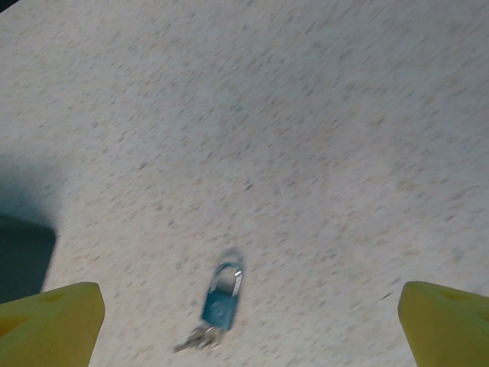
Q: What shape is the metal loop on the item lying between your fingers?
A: A U-shaped arch
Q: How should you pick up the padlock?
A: Grip the sides of its solid body and lift gently so that whatever is attached at the lower end comes along with it.
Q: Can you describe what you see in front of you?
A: I'm looking at a pale, speckled surface with a small blue padlock on it and what look like keys at its lower end. Part of a dark object shows at the left edge, and my two yellowish gripper fingers are visible in the bottom corners.
Q: Would you say the point seen at 196,337 is left or right of the gripper?
A: Left
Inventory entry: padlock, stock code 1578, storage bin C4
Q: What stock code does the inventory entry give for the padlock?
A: The entry gives the stock code 1578.
Q: How far forward along the gripper's pointing direction does the point seen at 196,337 sit relative to the gripper's fingertips?
A: Approx. 8.7 cm
Q: Along the gripper's axis, how far is the silver shackle seen at 238,284 ahead of the jaws?
A: Approx. 10.5 cm
